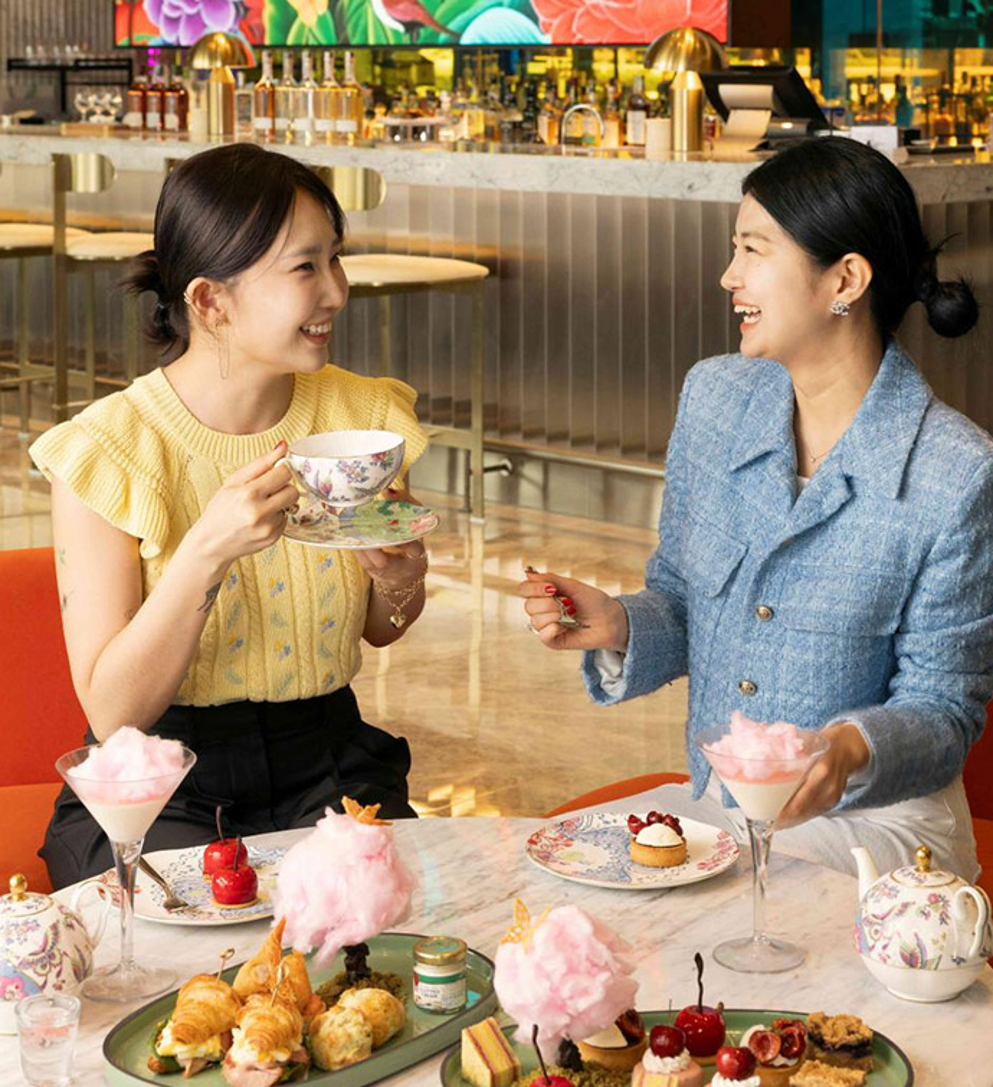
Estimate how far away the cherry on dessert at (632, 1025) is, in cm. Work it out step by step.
Endpoints: (624, 1012), (641, 1042)
Real span ≈ 2.5 cm
Span in pixels = √((641 - 624)² + (1042 - 1012)²) = 34 px
Focal length ≈ 3320 px
Distance = focal length × real span / span in pixels = 3320 × 2.5 / 34 = 244.1 cm
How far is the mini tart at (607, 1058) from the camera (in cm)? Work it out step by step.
Endpoints: (579, 1052), (645, 1050)
Real span ≈ 4.7 cm
Span in pixels = √((645 - 579)² + (1052 - 1050)²) = 66 px
Distance = focal length × real span / span in pixels = 3320 × 4.7 / 66 = 236.4 cm
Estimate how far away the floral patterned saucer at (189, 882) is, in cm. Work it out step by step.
Endpoints: (94, 877), (277, 872)
Real span ≈ 14.9 cm
Span in pixels = √((277 - 94)² + (877 - 872)²) = 183 px
Distance = focal length × real span / span in pixels = 3320 × 14.9 / 183 = 270.3 cm
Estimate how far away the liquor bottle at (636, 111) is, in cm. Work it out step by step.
Endpoints: (640, 75), (633, 146)
Real span ≈ 18.4 cm
Span in pixels = √((640 - 633)² + (146 - 75)²) = 71 px
Distance = focal length × real span / span in pixels = 3320 × 18.4 / 71 = 860.4 cm
